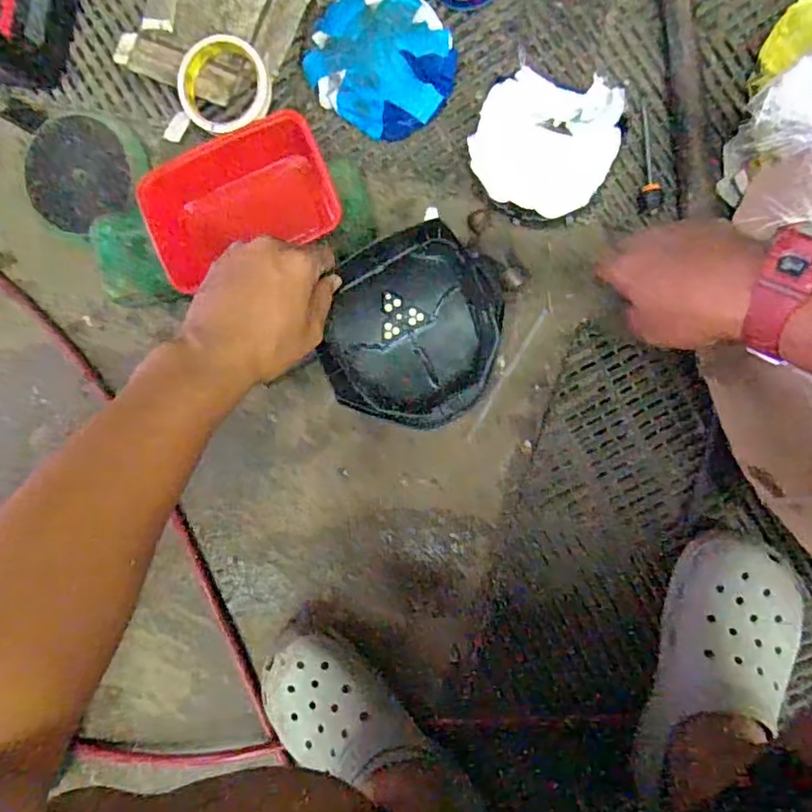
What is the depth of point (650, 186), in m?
0.57
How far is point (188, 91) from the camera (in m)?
0.61
